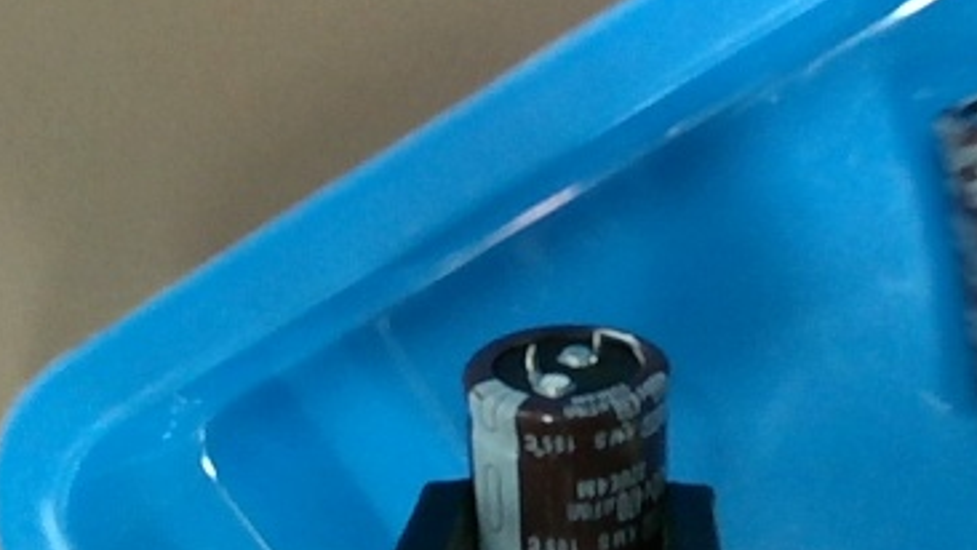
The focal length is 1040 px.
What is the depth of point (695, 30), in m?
0.14
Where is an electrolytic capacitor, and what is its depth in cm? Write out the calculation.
Location: (564, 508)
Edge pixels: (473, 508), (666, 508)
Size in pixels = 666 - 473 = 193 px
True size ≈ 2.7 cm
Depth = focal length · true size / size in pixels = 1040 · 2.7 / 193 = 14.5 cm
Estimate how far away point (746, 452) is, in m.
0.19
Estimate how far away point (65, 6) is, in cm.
18.2
